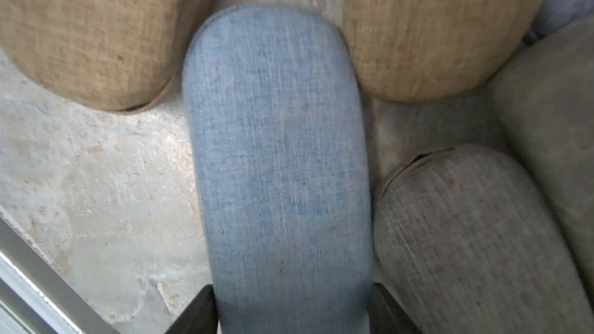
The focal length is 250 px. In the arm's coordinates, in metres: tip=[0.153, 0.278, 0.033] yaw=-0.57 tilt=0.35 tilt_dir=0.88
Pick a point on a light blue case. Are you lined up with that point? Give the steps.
Light blue case: pixel (275, 146)
Spot straight below the gripper: (291, 295)
Gap right in the picture ~ -0.006 m
Gap up in the picture ~ 0.053 m
Picture right, in the arm's axes = (cos(yaw), sin(yaw)) = (cos(-0.57), sin(-0.57)) = (0.842, -0.540)
Picture up, in the arm's axes = (-sin(yaw), cos(yaw)) = (0.540, 0.842)
Move = gap right * picture right + gap up * picture up = -0.006 * (0.842, -0.540) + 0.053 * (0.540, 0.842) = (0.024, 0.048) m
Goal = tip + move = (0.153, 0.278) + (0.024, 0.048) = (0.177, 0.326) m
Length of the move = sqrt(0.024**2 + 0.048**2) = 0.054 m
Lined up (within 0.02 m)? 0.054 >= 0.02, so no
